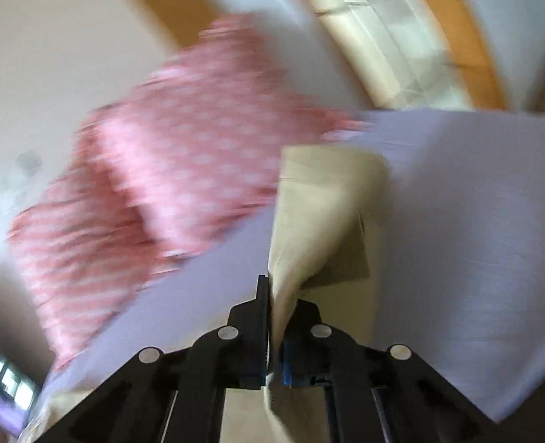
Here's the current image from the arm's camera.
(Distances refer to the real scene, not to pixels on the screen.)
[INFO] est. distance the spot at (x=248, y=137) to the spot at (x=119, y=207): 36.5 centimeters
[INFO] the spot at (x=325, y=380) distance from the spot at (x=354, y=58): 74.5 centimeters
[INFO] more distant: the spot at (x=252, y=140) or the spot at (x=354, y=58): the spot at (x=354, y=58)
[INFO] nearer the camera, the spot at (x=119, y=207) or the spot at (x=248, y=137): the spot at (x=248, y=137)
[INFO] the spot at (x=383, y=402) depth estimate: 5.6 centimeters
